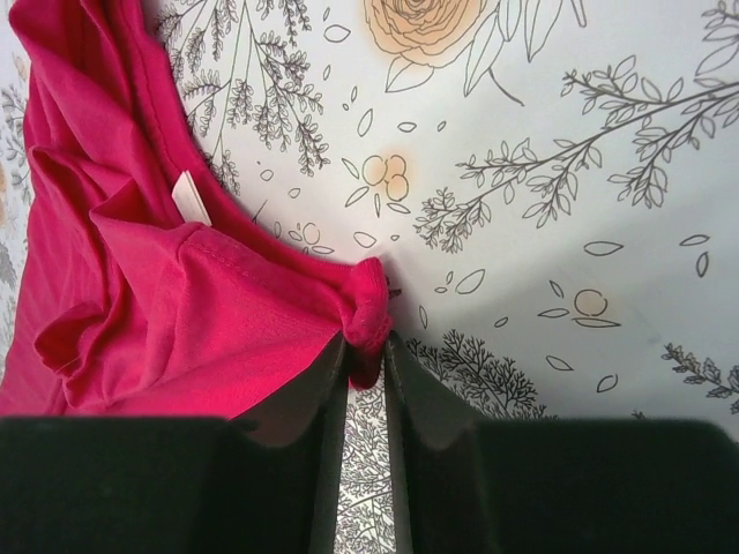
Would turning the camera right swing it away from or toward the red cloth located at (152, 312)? Away from.
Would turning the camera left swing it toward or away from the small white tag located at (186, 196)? Toward.
